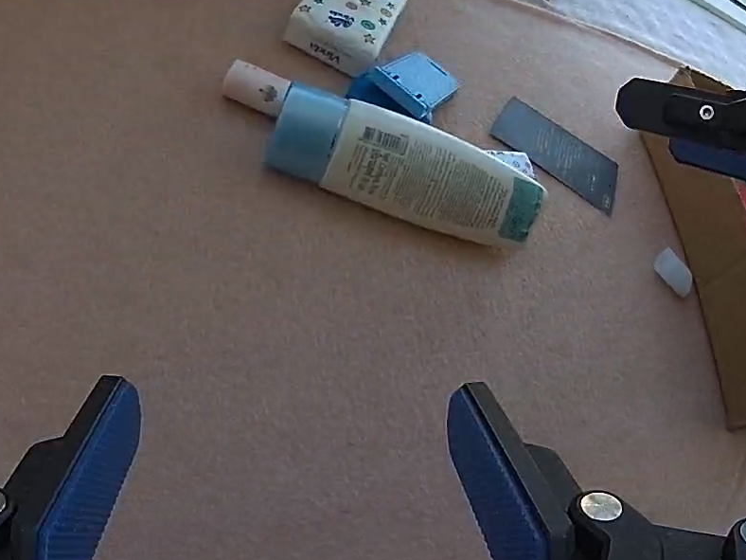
Query: In a mirror-image copy of this photo, is the small translucent block seen at [672, 271] to the left or right of the bottle seen at [405, 179]?
Result: Left
Query: If the gripper drifted off the small translucent block seen at [672, 271] and ended up over the bottle seen at [405, 179], which way did it drift, left or right?
Result: Left
Query: If a level laser beam moves downward across the image from its top, which of the small translucent block seen at [672, 271] or the bottle seen at [405, 179] does it cross first?
Result: The bottle
